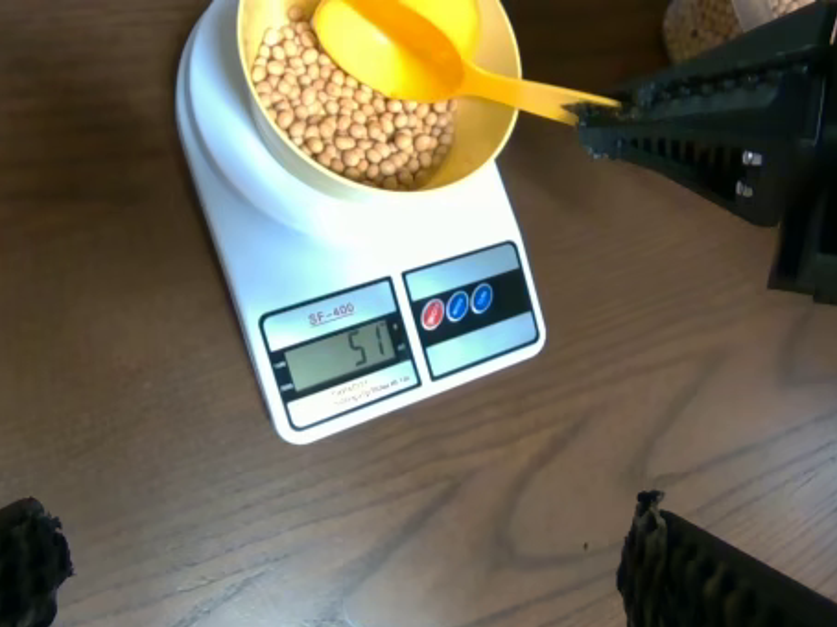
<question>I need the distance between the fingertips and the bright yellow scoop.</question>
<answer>21.8 cm</answer>
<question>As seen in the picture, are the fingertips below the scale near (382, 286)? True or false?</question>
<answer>True</answer>
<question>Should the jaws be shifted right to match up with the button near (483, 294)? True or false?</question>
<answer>True</answer>
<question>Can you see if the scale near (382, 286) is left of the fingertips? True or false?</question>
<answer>False</answer>
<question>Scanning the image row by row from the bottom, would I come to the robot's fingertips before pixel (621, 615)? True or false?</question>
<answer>False</answer>
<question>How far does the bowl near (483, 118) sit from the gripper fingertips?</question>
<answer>21.8 cm</answer>
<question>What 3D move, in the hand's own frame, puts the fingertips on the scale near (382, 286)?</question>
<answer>1.6 cm right, 3.4 cm down, 19.5 cm forward</answer>
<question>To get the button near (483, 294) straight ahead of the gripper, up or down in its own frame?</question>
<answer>Down</answer>
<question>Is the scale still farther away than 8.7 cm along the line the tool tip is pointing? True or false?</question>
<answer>True</answer>
